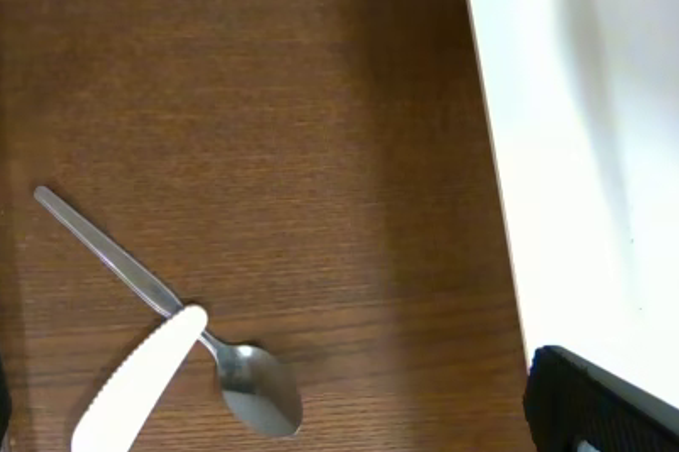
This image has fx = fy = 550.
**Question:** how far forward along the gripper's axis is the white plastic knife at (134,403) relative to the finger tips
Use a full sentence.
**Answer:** The approach-axis offset between the TCP and the white plastic knife at (134,403) is 8.7 cm.

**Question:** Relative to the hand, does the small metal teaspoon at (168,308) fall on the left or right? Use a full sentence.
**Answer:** The lateral correction needed for the small metal teaspoon at (168,308) is to the left.

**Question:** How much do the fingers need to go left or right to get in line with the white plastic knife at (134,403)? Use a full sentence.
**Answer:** The left/right gap between the gripper fingers and the white plastic knife at (134,403) measures 5.4 cm left.

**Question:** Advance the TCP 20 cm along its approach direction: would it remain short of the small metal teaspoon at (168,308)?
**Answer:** No

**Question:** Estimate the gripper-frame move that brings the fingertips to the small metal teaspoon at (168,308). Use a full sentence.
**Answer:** Using the gripper's own axes, the move from the fingertips to the small metal teaspoon at (168,308) is 4.1 cm left, 7.2 cm down and 10.8 cm forward.

